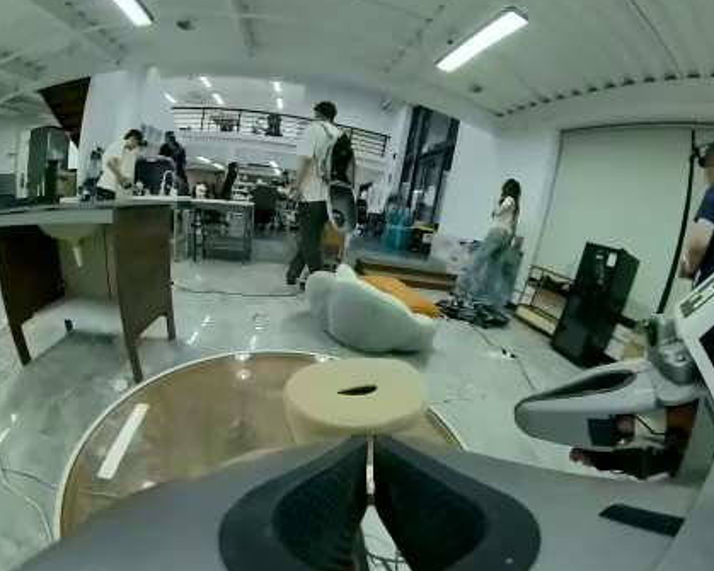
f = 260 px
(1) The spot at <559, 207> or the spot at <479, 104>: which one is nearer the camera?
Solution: Pretty sure it's the spot at <559, 207>.
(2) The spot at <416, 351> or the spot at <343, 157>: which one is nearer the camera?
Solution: Pretty sure it's the spot at <416, 351>.
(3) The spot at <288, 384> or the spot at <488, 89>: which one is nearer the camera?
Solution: Pretty sure it's the spot at <288, 384>.
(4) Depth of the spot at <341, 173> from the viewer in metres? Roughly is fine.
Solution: 2.1 m.
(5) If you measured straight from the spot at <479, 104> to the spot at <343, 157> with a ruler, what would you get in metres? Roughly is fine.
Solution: About 2.9 m apart.
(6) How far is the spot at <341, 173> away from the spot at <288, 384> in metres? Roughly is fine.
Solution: Somewhere around 2.1 m.
